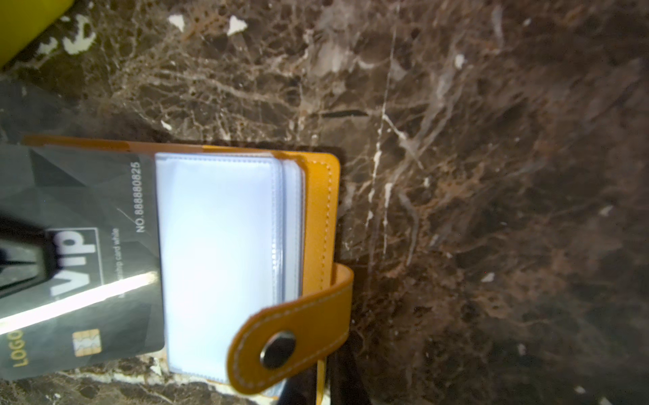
Input: Does the black VIP credit card have to be shifted right or left in the frame to come in line with the gripper?
Output: right
Input: in the picture, is the black VIP credit card down or up relative to the marble?
Output: down
Input: Is the marble to the left or right of the gripper in the image?
Output: right
